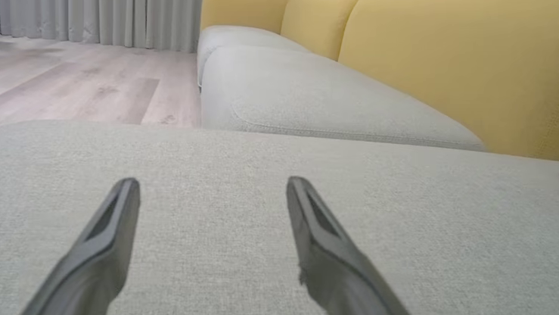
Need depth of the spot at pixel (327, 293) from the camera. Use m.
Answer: 0.08
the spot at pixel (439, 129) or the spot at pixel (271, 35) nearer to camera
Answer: spot at pixel (439, 129)
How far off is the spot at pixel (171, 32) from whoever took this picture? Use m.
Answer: 3.57
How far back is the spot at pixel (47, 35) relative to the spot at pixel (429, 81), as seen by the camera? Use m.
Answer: 2.17
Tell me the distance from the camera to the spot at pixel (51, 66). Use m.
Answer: 2.30
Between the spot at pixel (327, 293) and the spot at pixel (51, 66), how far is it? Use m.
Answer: 2.79
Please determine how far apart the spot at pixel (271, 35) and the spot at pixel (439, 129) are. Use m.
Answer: 1.67
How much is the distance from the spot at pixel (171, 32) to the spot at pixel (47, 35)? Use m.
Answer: 1.23
